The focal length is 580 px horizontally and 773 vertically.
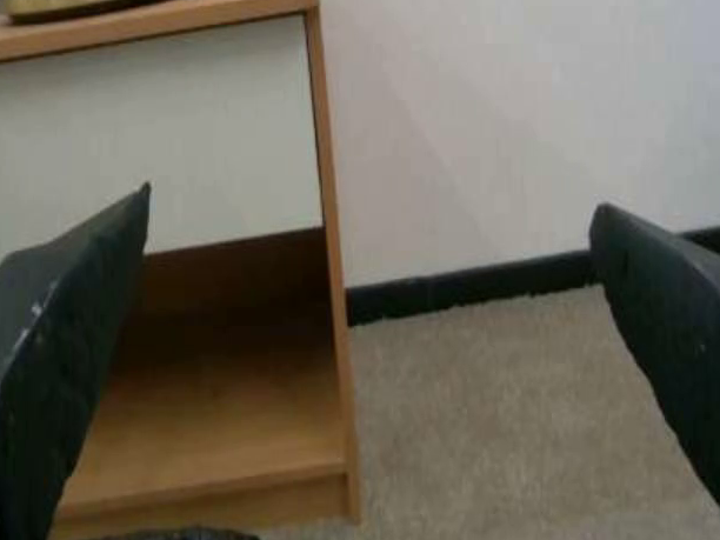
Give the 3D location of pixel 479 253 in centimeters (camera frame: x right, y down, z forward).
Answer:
(19.3, -2.2, 94.4)

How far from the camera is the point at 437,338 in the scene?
0.91m

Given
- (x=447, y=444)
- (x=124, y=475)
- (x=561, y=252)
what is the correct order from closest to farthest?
(x=124, y=475) → (x=447, y=444) → (x=561, y=252)

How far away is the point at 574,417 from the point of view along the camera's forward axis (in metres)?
0.76

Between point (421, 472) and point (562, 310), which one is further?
point (562, 310)

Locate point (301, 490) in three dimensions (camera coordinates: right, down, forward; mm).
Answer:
(-67, 187, 662)

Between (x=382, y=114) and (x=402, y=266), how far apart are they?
19.3 cm

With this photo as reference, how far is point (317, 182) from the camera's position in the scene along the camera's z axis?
0.52 metres

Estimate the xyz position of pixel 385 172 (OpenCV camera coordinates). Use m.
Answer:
(0.038, -0.114, 0.883)

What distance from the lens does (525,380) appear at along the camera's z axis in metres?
0.82

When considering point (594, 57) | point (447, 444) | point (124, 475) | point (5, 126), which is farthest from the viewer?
point (594, 57)

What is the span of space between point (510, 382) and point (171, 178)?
0.52 meters

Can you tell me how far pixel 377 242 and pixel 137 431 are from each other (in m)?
0.41

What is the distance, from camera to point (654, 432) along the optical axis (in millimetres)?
728

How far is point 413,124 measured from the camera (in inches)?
33.96

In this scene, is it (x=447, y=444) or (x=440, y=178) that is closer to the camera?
(x=447, y=444)

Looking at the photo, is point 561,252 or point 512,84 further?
point 561,252

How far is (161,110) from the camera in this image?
48.2cm

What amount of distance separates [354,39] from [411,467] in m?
0.45

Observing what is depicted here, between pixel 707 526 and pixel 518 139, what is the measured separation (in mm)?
454

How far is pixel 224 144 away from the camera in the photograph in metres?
0.50

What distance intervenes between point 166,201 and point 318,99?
0.15m

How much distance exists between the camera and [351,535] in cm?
65.3
